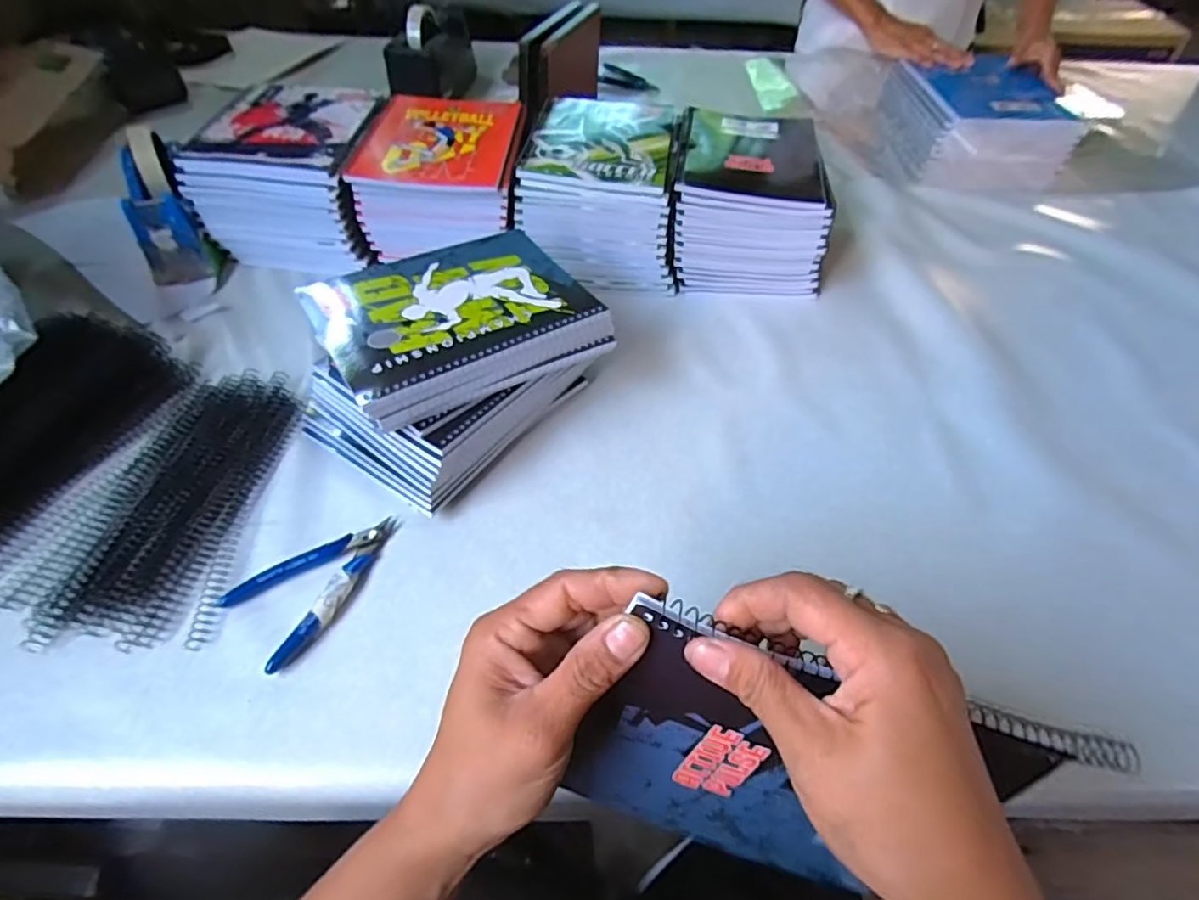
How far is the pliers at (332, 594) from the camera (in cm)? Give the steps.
Edges: (393, 518), (264, 672)
True size across the view ≈ 14.0 cm
Size in the image = sqrt((393 - 264)^2 + (672 - 518)^2) = 201 px
Focal length ≈ 600 px
Distance from the camera = focal length * true size / size in the image = 600 * 14.0 / 201 = 41.8 cm
